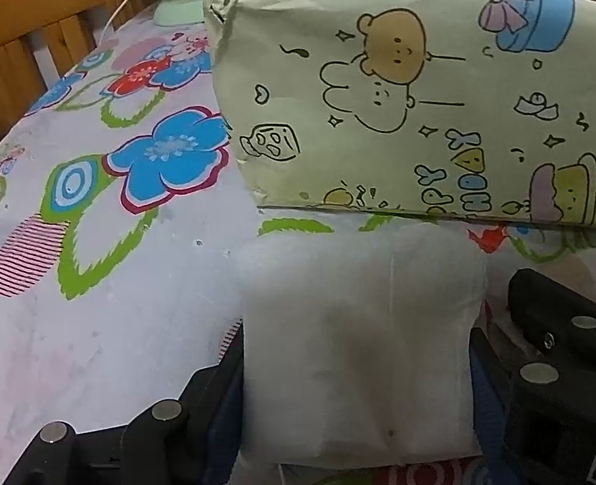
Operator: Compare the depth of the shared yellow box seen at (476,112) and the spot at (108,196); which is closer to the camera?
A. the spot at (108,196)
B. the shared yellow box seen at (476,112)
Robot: B. the shared yellow box seen at (476,112)
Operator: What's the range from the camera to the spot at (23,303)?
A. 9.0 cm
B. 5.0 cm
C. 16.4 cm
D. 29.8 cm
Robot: C. 16.4 cm
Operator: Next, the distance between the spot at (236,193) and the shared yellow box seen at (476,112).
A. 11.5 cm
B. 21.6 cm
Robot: A. 11.5 cm
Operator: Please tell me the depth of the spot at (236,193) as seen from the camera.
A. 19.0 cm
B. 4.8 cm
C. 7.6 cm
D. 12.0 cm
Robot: A. 19.0 cm
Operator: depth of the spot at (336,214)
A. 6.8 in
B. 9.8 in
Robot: A. 6.8 in
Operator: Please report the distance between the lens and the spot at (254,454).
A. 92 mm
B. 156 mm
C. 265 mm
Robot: A. 92 mm
